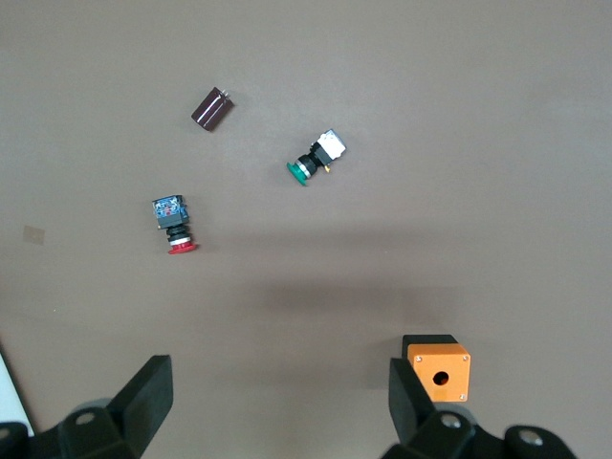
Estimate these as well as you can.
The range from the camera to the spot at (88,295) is 54.9 cm.
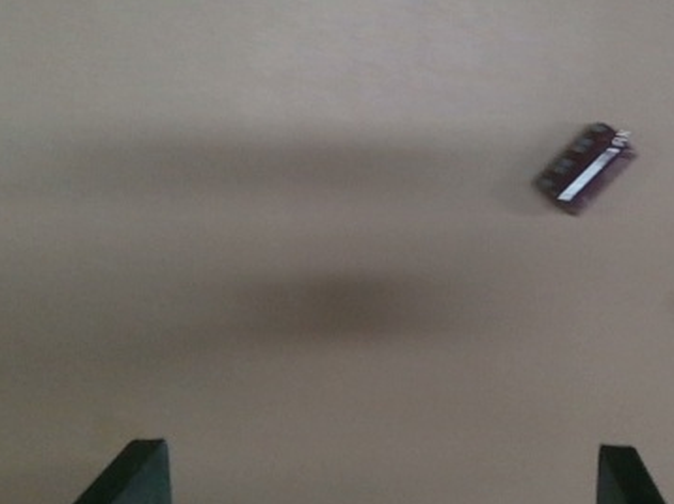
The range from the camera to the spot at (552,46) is 40.5 cm.
